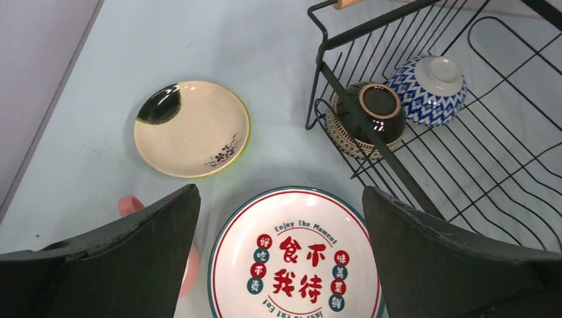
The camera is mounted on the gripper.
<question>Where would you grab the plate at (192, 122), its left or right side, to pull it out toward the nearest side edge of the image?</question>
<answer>left</answer>
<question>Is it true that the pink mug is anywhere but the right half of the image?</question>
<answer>yes</answer>
